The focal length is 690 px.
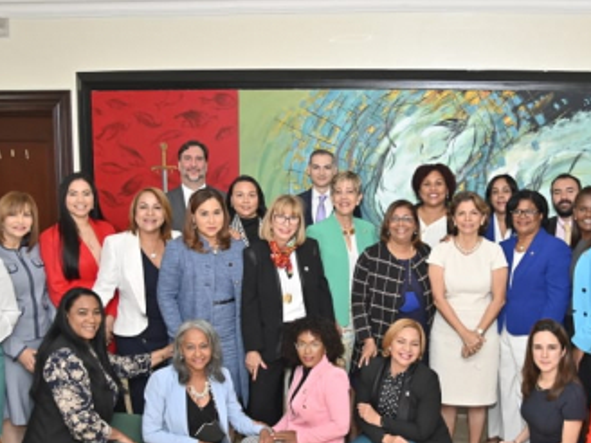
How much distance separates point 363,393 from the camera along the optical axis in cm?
339

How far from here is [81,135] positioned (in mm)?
5093

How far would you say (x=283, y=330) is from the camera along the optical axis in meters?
3.48

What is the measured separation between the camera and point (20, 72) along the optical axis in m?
5.22

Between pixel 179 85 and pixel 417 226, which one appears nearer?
pixel 417 226

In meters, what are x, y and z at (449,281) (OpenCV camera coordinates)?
(0.79, 0.31, 3.50)

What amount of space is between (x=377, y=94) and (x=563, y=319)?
1980 mm

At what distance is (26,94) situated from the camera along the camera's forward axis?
5.21 metres

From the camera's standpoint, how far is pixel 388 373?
3363mm

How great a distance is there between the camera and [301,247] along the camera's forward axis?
141 inches

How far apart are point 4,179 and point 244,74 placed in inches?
79.0

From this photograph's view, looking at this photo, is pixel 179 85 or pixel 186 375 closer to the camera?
pixel 186 375

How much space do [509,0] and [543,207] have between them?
1.62 m

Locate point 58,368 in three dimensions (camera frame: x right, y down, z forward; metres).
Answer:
(-1.00, 0.63, 3.07)

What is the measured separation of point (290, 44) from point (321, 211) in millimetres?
1330

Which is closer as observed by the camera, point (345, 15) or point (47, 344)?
point (47, 344)

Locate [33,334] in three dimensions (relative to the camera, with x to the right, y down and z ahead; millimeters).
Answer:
(-1198, 526, 3354)

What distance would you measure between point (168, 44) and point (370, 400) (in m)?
2.88

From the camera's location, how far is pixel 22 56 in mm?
5215

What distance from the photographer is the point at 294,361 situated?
3.45 metres

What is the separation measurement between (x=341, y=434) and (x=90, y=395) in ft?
3.76
